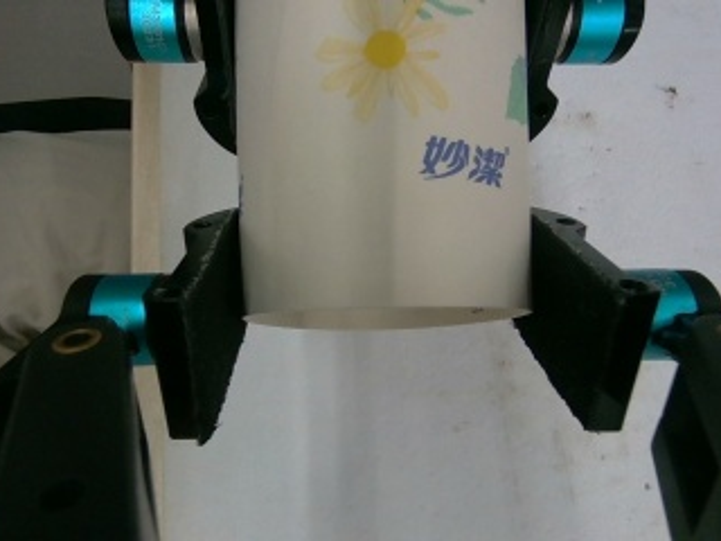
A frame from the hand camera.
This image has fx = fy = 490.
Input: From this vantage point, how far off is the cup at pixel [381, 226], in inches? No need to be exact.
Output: ~3 in
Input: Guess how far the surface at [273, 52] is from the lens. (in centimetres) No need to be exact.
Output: ~7 cm
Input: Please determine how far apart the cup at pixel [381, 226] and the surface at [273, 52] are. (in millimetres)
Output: ~32 mm
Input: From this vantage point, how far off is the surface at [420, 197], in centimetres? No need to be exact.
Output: ~7 cm
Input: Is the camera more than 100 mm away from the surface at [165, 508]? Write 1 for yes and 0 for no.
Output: 1
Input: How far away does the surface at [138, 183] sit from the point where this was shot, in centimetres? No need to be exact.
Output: ~22 cm
